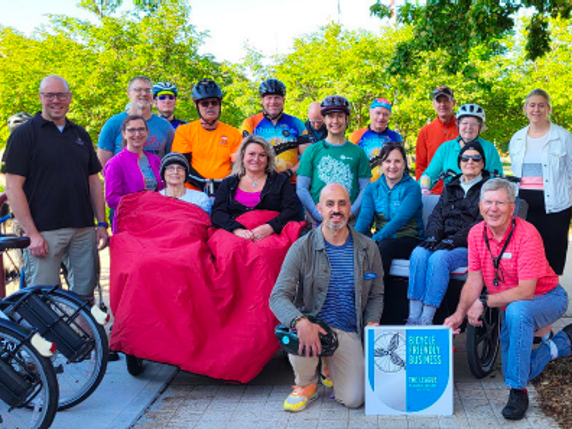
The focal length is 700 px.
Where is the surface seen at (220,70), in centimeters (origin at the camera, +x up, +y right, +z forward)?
(325, -147, 1592)

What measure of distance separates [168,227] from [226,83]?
1227cm

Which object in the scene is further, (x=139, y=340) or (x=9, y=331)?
(x=139, y=340)

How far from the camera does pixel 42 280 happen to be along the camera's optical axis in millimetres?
5068

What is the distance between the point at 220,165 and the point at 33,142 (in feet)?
5.23

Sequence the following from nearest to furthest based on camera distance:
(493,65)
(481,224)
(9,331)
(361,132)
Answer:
(9,331) → (481,224) → (361,132) → (493,65)

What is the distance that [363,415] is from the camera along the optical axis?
4215mm

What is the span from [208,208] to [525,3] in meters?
2.98

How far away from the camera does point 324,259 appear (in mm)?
4415

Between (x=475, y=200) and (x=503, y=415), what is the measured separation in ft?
5.29

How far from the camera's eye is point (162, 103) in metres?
6.67

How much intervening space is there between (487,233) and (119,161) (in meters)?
2.89

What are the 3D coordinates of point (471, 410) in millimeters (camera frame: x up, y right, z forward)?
(-1180, 1115, 4169)

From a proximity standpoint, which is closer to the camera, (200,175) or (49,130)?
(49,130)

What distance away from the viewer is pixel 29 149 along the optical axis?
4830mm

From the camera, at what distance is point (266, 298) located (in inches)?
182

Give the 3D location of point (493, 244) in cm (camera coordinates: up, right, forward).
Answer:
(-19, 129, 431)

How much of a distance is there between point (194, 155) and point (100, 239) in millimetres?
1087

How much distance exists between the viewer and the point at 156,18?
14.2 m

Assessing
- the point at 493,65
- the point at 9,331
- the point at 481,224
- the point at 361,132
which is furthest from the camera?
the point at 493,65

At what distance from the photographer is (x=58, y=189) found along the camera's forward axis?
4926mm

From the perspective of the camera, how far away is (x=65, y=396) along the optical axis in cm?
448
